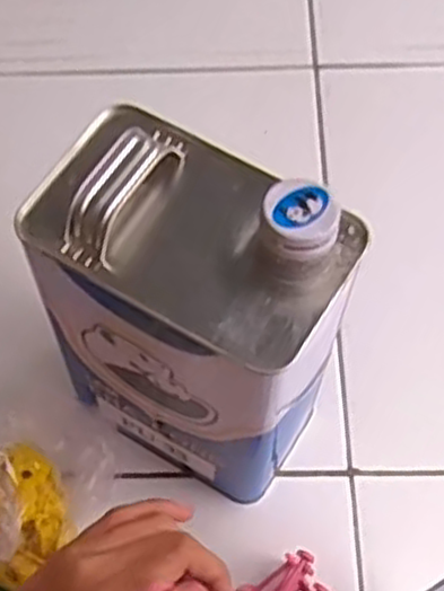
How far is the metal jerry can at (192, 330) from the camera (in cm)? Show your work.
Edges: (20, 206), (319, 391)
Actual span ≈ 22.7 cm
Span in pixels = sqrt((319 - 20)^2 + (391 - 206)^2) = 352 px
Focal length ≈ 830 px
Distance from the camera = focal length * actual span / span in pixels = 830 * 22.7 / 352 = 53.5 cm
